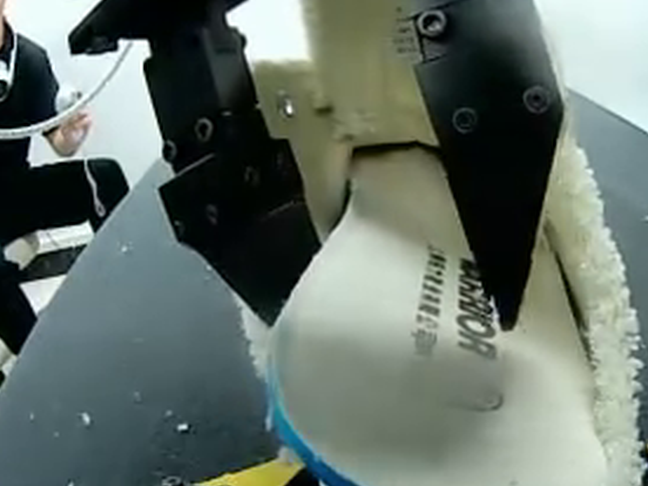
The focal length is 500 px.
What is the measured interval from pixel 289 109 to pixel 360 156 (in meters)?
0.021

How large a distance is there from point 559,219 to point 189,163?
0.285 ft

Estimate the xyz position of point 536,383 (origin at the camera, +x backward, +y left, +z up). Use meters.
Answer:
(-0.083, -0.038, -0.026)

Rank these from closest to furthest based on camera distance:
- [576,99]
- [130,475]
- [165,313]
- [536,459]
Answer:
[536,459]
[130,475]
[165,313]
[576,99]

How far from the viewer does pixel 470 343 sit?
0.089 m

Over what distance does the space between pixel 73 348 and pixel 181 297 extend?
56mm

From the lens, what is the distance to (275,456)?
0.133 meters

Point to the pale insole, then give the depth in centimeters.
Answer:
(437, 362), 8.7 centimeters

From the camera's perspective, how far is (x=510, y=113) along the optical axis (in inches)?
3.20

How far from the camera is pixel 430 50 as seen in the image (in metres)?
0.085

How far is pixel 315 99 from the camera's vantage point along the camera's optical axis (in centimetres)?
12.0

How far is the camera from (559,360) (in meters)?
0.086

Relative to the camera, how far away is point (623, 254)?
189mm

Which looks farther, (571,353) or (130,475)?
(130,475)

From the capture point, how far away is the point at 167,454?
0.141 meters

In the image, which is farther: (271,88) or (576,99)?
(576,99)

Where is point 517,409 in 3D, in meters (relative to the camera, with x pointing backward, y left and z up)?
(-0.080, -0.033, -0.030)

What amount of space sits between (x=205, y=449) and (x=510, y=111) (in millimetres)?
125
